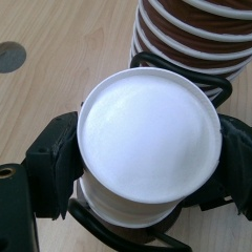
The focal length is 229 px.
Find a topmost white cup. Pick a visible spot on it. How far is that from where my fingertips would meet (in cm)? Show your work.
Where the fingertips would meet: pixel (141, 130), depth ≈ 11.2 cm
Topmost white cup: pixel (149, 135), depth ≈ 8.8 cm
Forward = object depth − fingertip depth = 8.8 − 11.2 = -2.4 cm
Right of the fingertips ≈ 0.1 cm
Down from the fingertips ≈ 0.2 cm
Distance = √(forward² + right² + down²) = √((-2.4)² + 0.1² + 0.2²) = 2.4 cm
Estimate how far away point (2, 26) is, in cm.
31.1
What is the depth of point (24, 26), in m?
0.312
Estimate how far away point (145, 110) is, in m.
0.093
